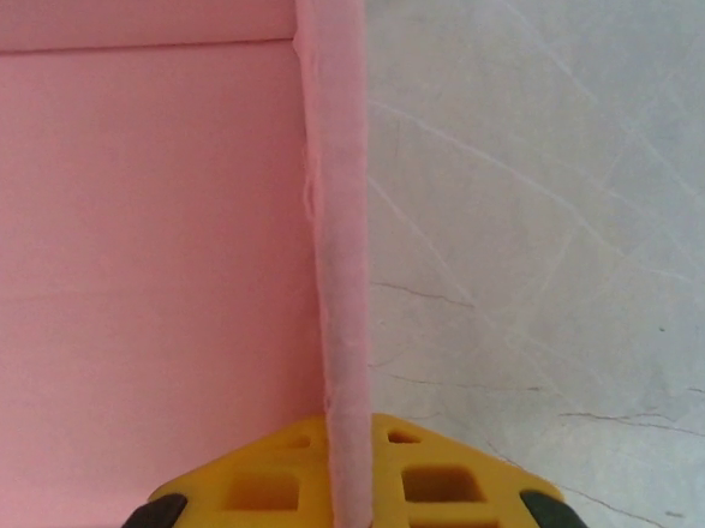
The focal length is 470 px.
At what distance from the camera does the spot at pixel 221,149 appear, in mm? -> 84
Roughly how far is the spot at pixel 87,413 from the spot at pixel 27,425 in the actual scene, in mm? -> 12
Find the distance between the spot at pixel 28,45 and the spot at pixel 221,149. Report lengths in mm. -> 36
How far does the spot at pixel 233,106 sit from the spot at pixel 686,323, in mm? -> 100
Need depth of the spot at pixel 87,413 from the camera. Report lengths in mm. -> 92
